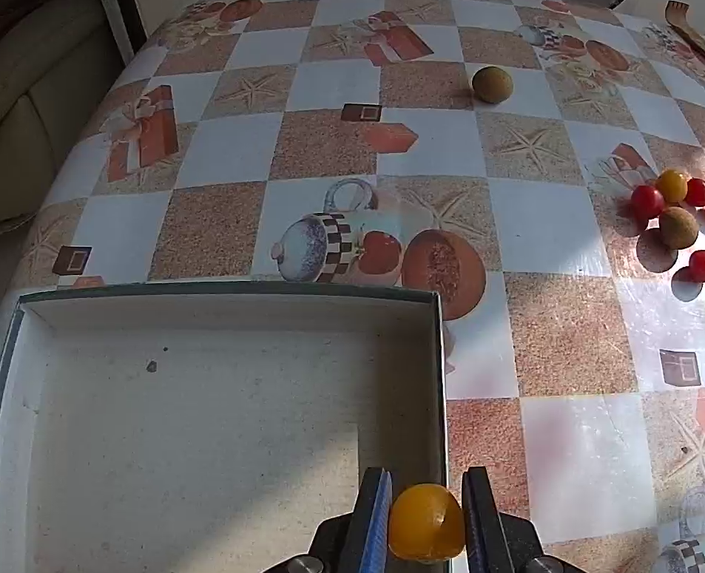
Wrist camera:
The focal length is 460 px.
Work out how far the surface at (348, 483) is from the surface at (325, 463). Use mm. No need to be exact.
13 mm
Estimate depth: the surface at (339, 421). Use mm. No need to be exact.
187 mm
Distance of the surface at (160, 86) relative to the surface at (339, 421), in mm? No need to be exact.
307 mm
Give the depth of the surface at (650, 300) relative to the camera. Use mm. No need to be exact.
209 mm
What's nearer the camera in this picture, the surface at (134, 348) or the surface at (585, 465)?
the surface at (585, 465)
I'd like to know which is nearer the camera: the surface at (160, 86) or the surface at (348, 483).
the surface at (348, 483)
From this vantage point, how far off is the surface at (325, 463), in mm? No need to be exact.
178 mm
